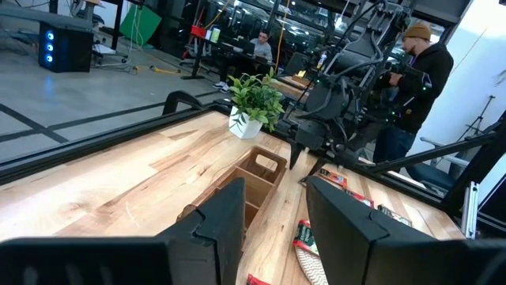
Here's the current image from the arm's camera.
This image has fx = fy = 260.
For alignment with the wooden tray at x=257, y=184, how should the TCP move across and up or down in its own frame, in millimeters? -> You'd move 7 mm to the left and 139 mm down.
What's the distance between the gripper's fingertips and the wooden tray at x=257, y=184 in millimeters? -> 297 mm from the fingertips.
